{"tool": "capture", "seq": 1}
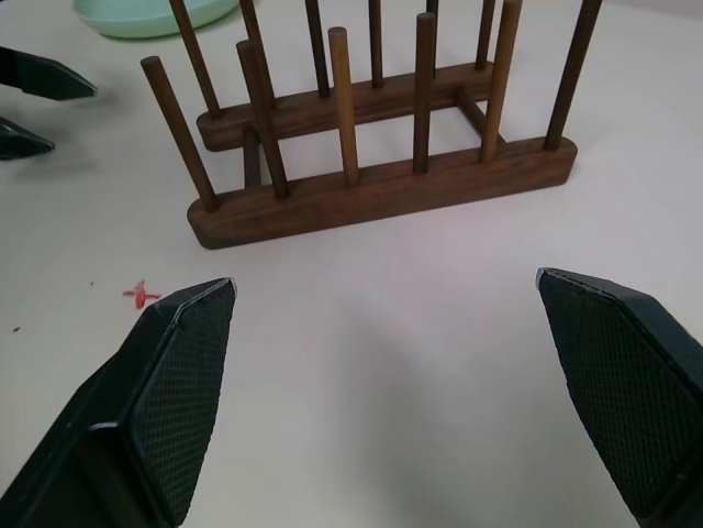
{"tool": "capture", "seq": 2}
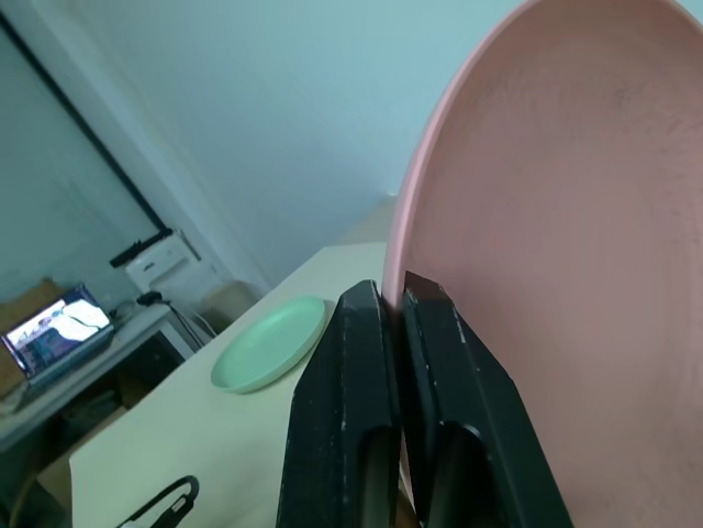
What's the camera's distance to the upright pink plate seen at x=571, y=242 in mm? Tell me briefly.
Close to 136 mm.

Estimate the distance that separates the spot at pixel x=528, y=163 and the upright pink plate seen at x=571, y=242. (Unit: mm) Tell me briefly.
I get 29 mm.

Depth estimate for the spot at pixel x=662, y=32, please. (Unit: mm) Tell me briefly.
About 137 mm from the camera.

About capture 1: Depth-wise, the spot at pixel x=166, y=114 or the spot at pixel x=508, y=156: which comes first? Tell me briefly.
The nearer one is the spot at pixel x=166, y=114.

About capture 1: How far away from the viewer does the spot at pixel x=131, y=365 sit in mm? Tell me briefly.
Looks like 62 mm.

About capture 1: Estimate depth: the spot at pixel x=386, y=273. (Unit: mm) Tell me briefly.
About 212 mm.

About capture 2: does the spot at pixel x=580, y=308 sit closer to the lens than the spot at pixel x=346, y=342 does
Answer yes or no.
no

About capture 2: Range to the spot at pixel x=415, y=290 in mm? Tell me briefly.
Close to 80 mm.

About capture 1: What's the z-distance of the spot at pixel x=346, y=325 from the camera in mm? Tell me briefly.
The camera is 194 mm from the spot at pixel x=346, y=325.

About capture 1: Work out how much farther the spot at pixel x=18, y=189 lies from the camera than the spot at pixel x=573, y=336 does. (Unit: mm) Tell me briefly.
Approximately 200 mm.

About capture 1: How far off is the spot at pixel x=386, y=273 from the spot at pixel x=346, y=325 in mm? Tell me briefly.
It's about 35 mm.

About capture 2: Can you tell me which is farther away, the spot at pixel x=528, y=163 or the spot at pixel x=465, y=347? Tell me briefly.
The spot at pixel x=528, y=163, it's more distant.

